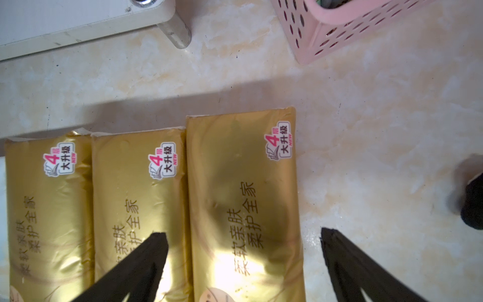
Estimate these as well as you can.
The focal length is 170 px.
- tip-to-pink basket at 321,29 offset: 5.7 centimeters to the right, 10.5 centimeters up, 8.6 centimeters forward
- tip-to-outermost gold pack at 240,148 offset: 0.2 centimeters to the left, 3.4 centimeters up, 4.5 centimeters forward
- tip-to-gold tissue pack at 138,160 offset: 8.1 centimeters to the left, 2.2 centimeters up, 4.8 centimeters forward
